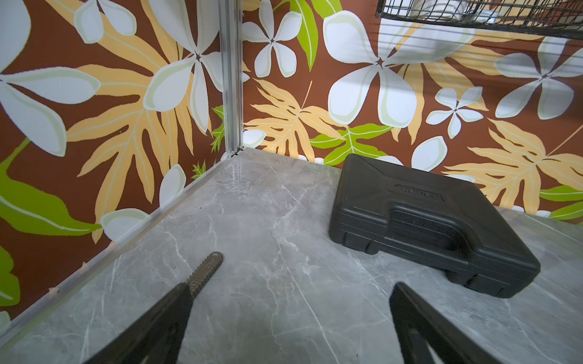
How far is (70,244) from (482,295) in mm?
520

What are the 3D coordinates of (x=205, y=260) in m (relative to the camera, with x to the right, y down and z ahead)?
(-0.101, 0.091, 0.245)

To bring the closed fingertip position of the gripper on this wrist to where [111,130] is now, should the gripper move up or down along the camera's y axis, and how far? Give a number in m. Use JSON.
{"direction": "up", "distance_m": 0.112}

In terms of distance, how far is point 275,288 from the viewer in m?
0.236

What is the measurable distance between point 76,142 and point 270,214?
256 mm

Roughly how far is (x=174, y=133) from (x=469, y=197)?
506 millimetres

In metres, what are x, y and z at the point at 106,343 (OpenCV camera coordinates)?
(-0.162, 0.135, 0.180)

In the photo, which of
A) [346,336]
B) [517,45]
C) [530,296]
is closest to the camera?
[346,336]

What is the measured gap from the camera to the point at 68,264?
0.845 ft

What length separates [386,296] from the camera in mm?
243

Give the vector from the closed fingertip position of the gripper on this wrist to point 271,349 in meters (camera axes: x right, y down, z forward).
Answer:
(-0.017, 0.097, 0.093)

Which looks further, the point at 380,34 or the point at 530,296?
the point at 380,34

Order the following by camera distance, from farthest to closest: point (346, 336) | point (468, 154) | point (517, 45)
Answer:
point (468, 154) → point (517, 45) → point (346, 336)

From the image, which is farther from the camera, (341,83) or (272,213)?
(341,83)

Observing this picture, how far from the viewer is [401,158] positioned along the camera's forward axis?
0.485 metres

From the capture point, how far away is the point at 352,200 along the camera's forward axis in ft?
0.917

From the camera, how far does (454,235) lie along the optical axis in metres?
0.266

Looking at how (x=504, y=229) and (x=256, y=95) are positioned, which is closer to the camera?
(x=504, y=229)

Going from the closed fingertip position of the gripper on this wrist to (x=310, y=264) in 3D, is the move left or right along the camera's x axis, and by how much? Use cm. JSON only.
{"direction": "right", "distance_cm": 2.6}

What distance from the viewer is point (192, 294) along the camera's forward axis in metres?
0.213

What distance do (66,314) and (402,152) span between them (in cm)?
58.3

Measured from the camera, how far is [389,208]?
27.6 centimetres

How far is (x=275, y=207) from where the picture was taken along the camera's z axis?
0.351 meters

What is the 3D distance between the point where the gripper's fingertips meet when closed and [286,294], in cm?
15.5

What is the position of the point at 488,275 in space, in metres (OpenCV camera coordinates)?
(0.231, 0.104, 0.237)

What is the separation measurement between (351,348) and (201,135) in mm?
434

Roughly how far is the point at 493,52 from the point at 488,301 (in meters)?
0.385
